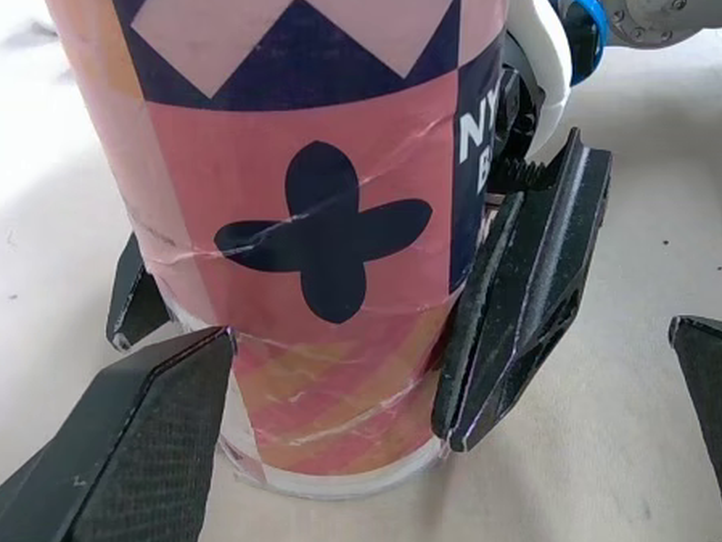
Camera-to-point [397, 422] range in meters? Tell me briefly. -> Approximately 0.123 m.
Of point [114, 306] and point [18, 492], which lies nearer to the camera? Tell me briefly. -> Pretty sure it's point [18, 492].
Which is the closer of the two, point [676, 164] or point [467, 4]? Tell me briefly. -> Point [467, 4] is in front.
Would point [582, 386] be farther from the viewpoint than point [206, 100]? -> Yes.
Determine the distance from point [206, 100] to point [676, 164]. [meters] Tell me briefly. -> Around 0.181 m.
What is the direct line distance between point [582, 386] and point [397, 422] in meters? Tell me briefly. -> Roughly 0.049 m.
